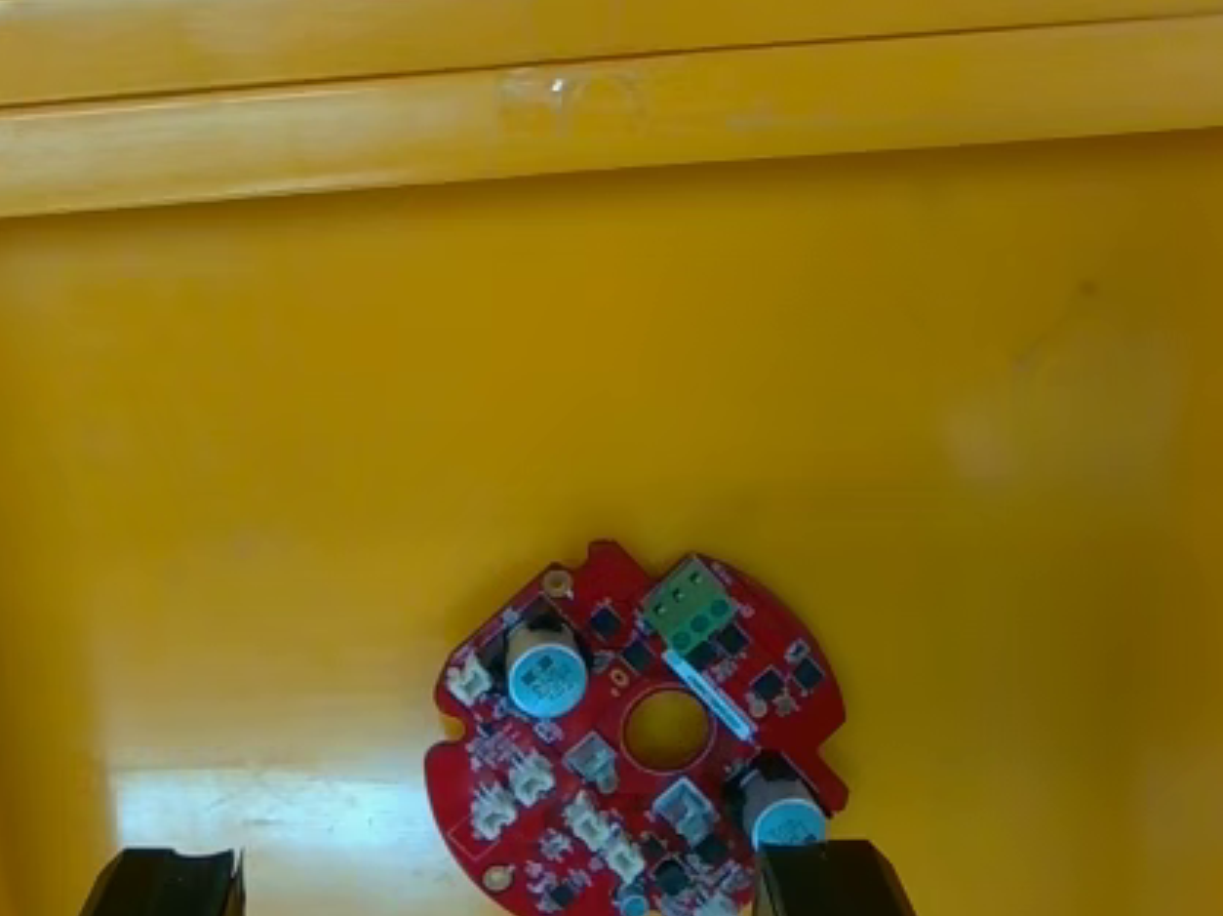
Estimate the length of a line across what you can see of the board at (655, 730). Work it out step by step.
Physical size ≈ 9.1 cm
Edges: (490, 896), (783, 603)
Apparent size = √((783 − 490)² + (896 − 603)²) = 414 px
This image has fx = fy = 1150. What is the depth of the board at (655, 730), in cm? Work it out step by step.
Distance = focal length × physical size / apparent size = 1150 × 9.1 / 414 = 25.3 cm
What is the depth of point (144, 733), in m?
0.263
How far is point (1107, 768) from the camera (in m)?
0.258
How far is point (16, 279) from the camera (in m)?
0.234
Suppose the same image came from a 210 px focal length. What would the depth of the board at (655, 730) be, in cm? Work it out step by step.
Distance = focal length × physical size / apparent size = 210 × 9.1 / 414 = 4.6 cm
